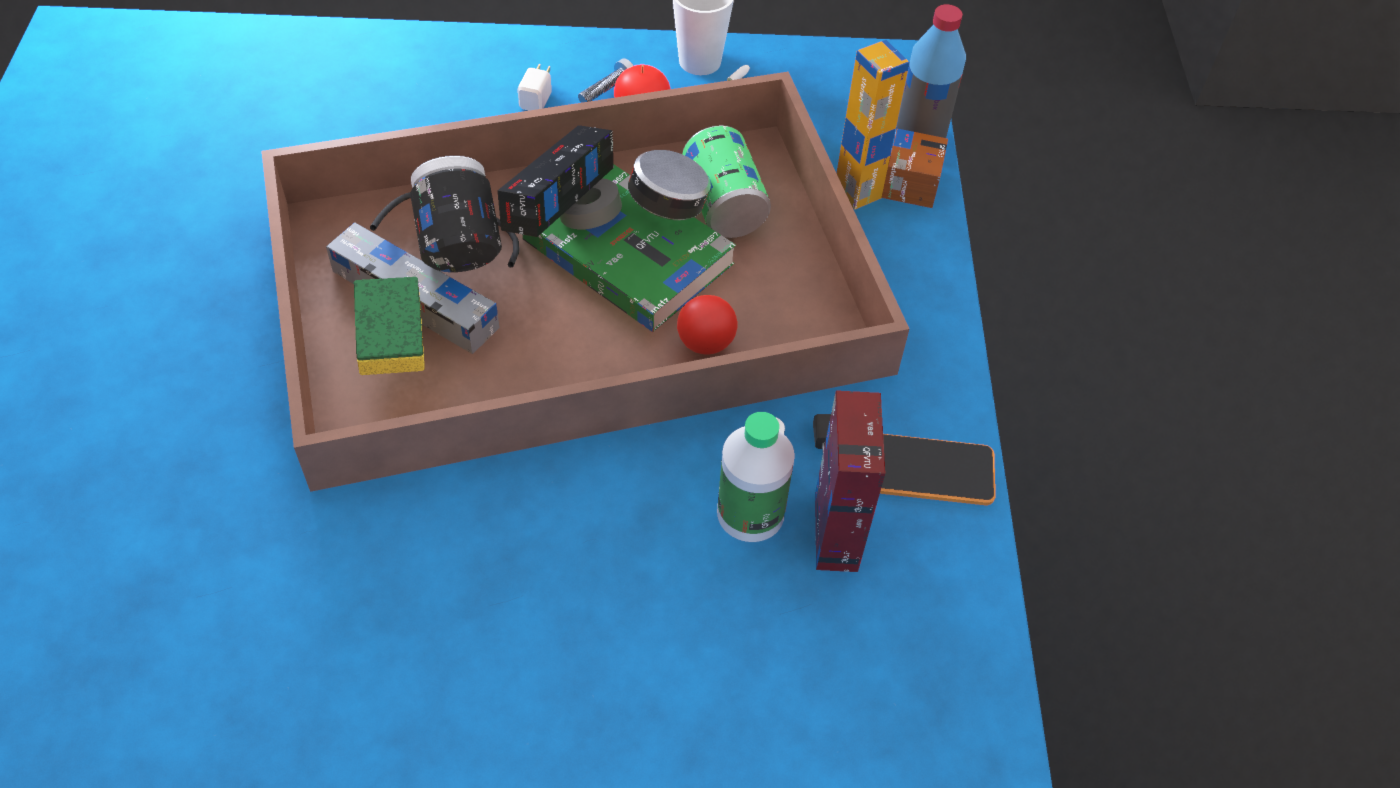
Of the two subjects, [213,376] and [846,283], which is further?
[846,283]

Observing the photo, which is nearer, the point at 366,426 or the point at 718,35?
the point at 366,426

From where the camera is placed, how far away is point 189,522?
48.38 inches

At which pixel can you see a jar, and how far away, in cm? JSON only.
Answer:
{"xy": [454, 214], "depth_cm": 132.0}

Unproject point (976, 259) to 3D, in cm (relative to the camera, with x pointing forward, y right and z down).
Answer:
(229.3, 48.3, -23.5)

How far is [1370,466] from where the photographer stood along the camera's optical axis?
81.16 inches

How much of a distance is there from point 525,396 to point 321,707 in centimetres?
33.1

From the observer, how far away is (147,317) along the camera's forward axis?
137.3 cm

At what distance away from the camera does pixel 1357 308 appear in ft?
7.41

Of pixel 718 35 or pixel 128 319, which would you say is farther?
pixel 718 35

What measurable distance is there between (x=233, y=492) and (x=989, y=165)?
5.333 feet

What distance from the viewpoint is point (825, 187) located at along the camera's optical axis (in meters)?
1.44

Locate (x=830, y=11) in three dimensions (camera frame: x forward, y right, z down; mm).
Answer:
(2692, 268, -785)

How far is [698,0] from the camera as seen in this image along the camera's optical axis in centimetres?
161.5

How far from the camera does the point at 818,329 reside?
139.5 cm

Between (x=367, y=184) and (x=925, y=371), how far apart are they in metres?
0.66

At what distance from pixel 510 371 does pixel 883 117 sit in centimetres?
48.1

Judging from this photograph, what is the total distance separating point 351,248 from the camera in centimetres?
138.3
